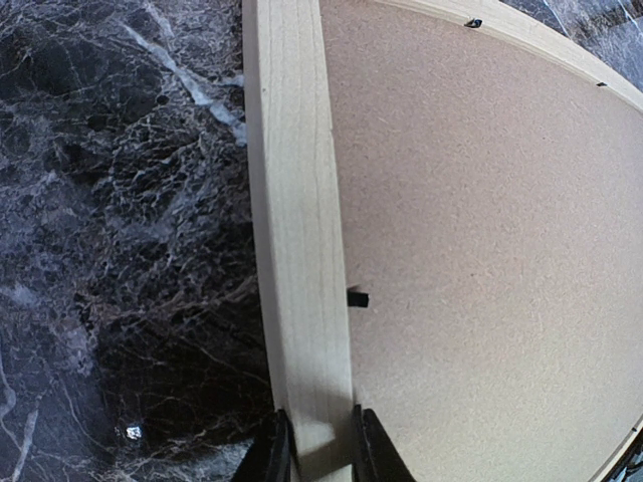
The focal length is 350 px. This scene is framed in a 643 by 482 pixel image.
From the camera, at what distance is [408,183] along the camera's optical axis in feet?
0.365

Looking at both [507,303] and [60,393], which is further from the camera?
[507,303]

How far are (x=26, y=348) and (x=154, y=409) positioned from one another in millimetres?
46

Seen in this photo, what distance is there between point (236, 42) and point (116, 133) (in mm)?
49

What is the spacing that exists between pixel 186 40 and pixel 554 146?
17.0cm

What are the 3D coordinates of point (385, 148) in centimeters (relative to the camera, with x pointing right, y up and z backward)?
(2.4, 3.1, -10.9)

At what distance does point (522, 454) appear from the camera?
135mm

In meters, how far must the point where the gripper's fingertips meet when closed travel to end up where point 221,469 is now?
0.044

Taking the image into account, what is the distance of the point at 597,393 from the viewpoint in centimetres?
16.0

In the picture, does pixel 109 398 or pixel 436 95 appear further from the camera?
pixel 436 95

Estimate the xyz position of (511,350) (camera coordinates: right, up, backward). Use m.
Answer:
(0.086, -0.047, -0.128)

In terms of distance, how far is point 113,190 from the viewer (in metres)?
0.089

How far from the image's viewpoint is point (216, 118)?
9.8 centimetres

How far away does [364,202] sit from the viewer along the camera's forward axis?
0.347 ft

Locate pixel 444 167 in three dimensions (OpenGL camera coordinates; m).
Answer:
(0.048, 0.027, -0.116)

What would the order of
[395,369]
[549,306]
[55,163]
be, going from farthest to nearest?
[549,306] > [395,369] > [55,163]

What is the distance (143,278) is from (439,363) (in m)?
0.104

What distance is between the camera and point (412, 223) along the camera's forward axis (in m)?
0.111

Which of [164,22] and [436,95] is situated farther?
[436,95]

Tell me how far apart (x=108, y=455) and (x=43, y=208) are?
3.29 inches

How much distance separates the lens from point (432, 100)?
0.116 m

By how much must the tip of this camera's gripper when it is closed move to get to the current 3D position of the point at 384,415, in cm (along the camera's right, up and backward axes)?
(2.2, -0.6, -1.5)

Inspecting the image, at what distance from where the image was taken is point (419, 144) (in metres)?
0.113

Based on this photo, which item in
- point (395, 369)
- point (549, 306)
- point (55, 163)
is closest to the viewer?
point (55, 163)

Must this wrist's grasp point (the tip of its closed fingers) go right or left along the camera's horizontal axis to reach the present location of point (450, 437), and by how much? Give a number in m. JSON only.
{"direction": "right", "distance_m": 0.054}

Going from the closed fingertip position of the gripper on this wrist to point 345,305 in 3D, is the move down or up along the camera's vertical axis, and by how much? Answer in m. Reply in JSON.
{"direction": "up", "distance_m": 0.037}

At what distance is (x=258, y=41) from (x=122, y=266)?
75mm
